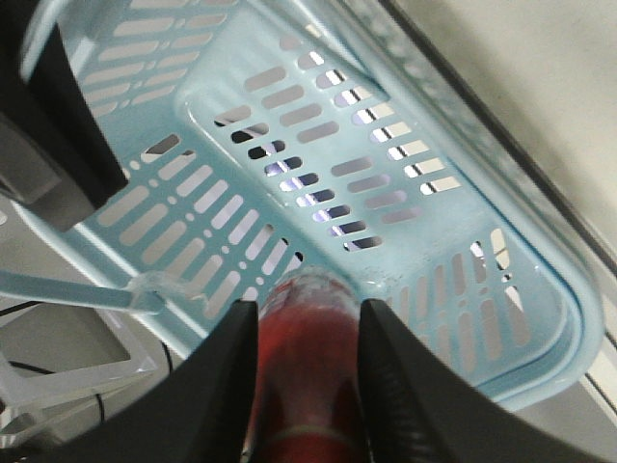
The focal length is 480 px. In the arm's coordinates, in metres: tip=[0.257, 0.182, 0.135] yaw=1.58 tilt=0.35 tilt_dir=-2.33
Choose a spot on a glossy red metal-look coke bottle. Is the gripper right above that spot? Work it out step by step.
Glossy red metal-look coke bottle: pixel (307, 415)
Spot straight below the gripper: (307, 335)
Offset right in the picture ≈ 0.006 m
Offset up in the picture ≈ -0.007 m
Picture right, in the arm's axes = (cos(yaw), sin(yaw)) = (cos(1.58), sin(1.58)) = (-0.009, 1.000)
Picture up, in the arm's axes = (-sin(yaw), cos(yaw)) = (-1.000, -0.009)
Move = offset right · picture right + offset up · picture up = 0.006 · (-0.009, 1.000) + (-0.007) · (-1.000, -0.009) = (0.007, 0.006) m
Goal = tip + move = (0.257, 0.182) + (0.007, 0.006) = (0.264, 0.188) m
Distance to move = √(0.007² + 0.006²) = 0.009 m
Lined up (within 0.02 m)? 0.009 < 0.02, so yes
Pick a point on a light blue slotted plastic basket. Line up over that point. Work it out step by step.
Light blue slotted plastic basket: pixel (280, 149)
Spot straight below the gripper: (307, 335)
Offset right in the picture ≈ -0.083 m
Offset up in the picture ≈ 0.050 m
Picture right, in the arm's axes = (cos(yaw), sin(yaw)) = (cos(1.58), sin(1.58)) = (-0.009, 1.000)
Picture up, in the arm's axes = (-sin(yaw), cos(yaw)) = (-1.000, -0.009)
Move = offset right · picture right + offset up · picture up = -0.083 · (-0.009, 1.000) + 0.050 · (-1.000, -0.009) = (-0.049, -0.083) m
Goal = tip + move = (0.257, 0.182) + (-0.049, -0.083) = (0.208, 0.099) m
Distance to move = √((-0.049)² + (-0.083)²) = 0.096 m
Lined up to begin with (within 0.02 m)? 0.096 ≥ 0.02, so no
